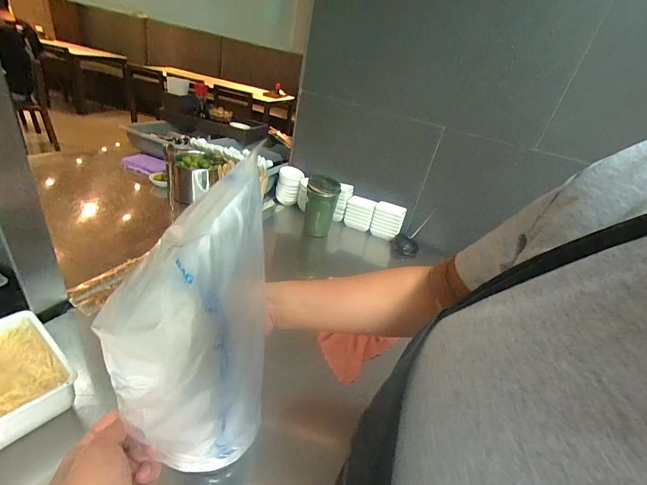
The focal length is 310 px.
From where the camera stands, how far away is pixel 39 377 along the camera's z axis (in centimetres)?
33.3

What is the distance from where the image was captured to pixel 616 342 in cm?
13.4

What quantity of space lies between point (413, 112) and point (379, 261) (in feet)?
1.30

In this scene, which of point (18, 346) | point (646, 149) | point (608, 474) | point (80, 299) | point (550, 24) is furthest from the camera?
point (550, 24)

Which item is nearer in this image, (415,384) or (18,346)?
(415,384)

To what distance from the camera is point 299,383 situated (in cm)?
53.1

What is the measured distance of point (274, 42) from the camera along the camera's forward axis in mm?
794

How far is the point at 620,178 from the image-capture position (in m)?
0.21

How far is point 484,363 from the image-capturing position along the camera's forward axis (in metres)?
0.19

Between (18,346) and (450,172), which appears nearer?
(18,346)

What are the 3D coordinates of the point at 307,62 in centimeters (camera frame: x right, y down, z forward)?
(-3.6, -40.3, 70.0)

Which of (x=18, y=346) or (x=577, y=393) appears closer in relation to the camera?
(x=577, y=393)

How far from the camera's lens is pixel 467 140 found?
0.77 metres

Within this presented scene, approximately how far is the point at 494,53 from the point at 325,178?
0.43m

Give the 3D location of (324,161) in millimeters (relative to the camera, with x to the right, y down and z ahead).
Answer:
(2, -293, 1133)

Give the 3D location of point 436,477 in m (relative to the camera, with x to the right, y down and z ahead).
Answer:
(0.056, 0.116, 0.155)

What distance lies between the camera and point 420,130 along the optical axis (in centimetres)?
76.8

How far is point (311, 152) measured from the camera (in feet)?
3.55

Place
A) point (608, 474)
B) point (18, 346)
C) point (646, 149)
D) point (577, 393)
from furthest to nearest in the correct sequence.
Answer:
point (18, 346) > point (646, 149) > point (577, 393) > point (608, 474)

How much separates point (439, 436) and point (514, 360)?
0.191ft

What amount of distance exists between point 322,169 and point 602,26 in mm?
787

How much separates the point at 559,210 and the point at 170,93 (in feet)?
4.23

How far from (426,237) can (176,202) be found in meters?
0.70
